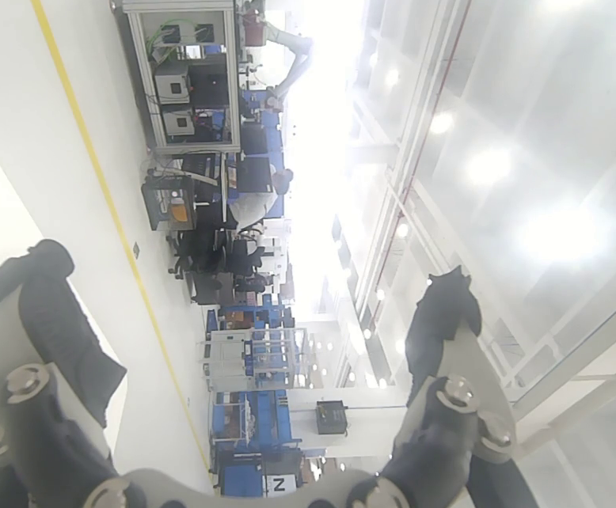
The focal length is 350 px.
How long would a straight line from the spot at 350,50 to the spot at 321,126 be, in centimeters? 127.6 centimeters
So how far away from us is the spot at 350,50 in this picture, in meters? 6.271 meters
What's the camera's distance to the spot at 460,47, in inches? 228.2 inches
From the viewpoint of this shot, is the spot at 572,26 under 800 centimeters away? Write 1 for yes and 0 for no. 1
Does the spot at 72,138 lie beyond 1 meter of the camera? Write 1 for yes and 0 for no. 1
